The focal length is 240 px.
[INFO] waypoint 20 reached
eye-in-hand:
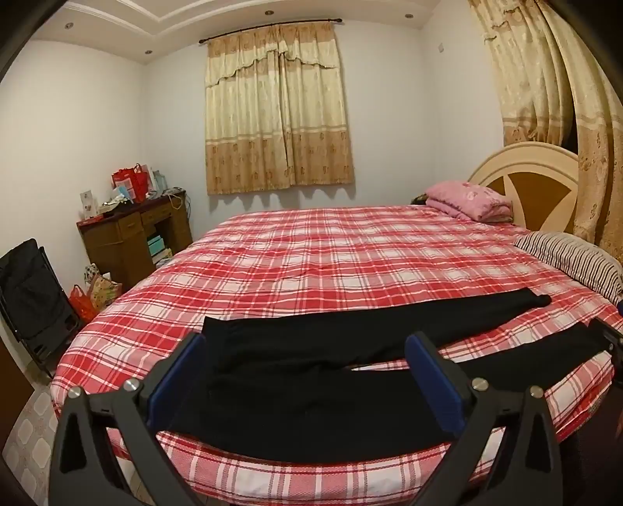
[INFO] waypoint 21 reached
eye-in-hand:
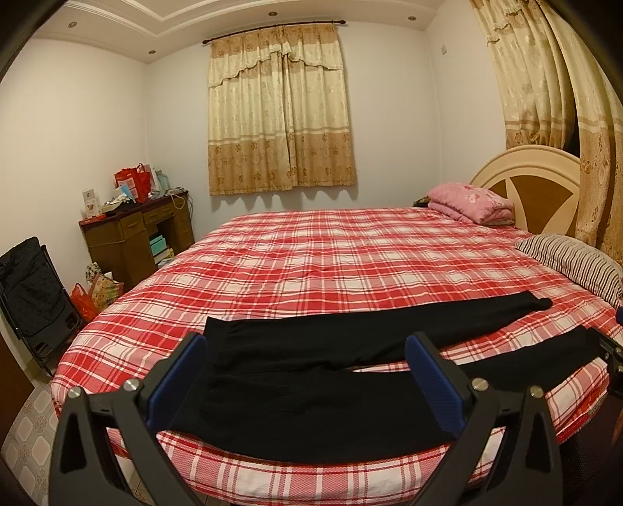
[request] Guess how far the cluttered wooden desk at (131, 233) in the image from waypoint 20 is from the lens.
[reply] The camera is 1.47 m from the cluttered wooden desk at (131, 233) in the image from waypoint 20.
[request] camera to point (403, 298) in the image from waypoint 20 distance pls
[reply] Around 0.51 m.
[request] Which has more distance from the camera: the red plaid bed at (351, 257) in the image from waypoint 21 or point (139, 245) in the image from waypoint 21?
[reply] Point (139, 245) in the image from waypoint 21.
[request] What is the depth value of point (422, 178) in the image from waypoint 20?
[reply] 2.10 m.
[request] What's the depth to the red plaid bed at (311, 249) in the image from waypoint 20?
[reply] Roughly 0.83 m from the viewpoint.
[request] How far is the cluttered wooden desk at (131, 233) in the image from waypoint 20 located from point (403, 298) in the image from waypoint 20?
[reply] Just about 1.85 m.
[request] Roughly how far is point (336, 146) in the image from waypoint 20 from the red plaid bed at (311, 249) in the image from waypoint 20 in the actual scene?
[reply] Somewhere around 1.62 m.
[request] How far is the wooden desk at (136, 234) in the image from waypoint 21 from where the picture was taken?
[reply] Roughly 1.51 m from the viewpoint.
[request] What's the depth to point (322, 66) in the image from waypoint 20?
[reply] It's 1.69 m away.
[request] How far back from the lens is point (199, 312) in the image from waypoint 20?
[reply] Approximately 0.50 m.
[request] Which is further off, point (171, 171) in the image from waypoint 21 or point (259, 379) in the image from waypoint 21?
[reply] Point (171, 171) in the image from waypoint 21 is deeper.
